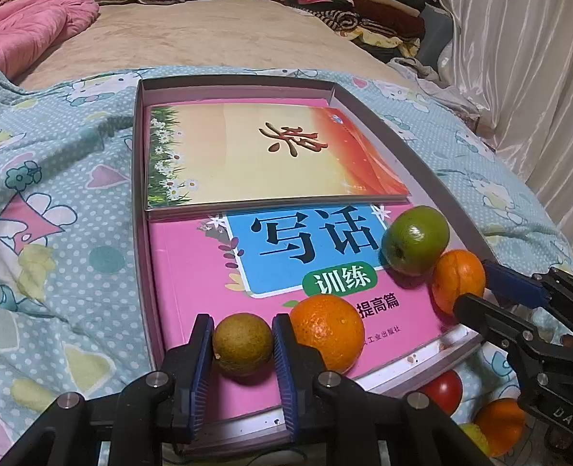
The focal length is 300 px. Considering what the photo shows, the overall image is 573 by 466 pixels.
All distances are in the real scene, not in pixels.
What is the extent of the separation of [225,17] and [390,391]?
947 millimetres

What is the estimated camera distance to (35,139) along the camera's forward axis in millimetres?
183

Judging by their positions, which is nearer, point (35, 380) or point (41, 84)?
point (35, 380)

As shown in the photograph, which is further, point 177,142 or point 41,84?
point 41,84

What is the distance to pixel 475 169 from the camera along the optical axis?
0.34 metres

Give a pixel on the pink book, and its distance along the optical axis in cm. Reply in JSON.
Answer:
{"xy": [190, 276], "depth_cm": 15.1}

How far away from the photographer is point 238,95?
286 mm

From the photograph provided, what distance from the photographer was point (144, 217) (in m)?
0.16

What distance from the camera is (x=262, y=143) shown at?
231 mm

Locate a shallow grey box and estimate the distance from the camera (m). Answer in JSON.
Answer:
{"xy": [238, 81], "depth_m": 0.282}

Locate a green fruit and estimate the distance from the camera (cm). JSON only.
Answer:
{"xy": [416, 239], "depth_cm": 16.1}

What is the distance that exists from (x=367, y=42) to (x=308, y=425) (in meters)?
1.70

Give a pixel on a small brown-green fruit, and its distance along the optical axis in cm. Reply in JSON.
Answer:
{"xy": [243, 345], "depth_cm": 10.6}

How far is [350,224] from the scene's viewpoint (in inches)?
8.11

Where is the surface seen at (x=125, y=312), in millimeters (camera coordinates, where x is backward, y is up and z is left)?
(-128, -40, 80)

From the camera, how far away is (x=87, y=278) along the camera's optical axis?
0.13m

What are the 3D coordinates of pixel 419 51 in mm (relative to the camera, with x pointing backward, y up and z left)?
(-1395, 1072, -833)

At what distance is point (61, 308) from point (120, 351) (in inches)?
1.55

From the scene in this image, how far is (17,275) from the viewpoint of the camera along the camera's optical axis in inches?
4.47

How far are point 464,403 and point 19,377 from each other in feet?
0.79

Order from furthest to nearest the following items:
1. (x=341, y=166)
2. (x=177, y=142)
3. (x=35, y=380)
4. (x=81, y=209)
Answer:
(x=341, y=166) > (x=177, y=142) > (x=81, y=209) > (x=35, y=380)
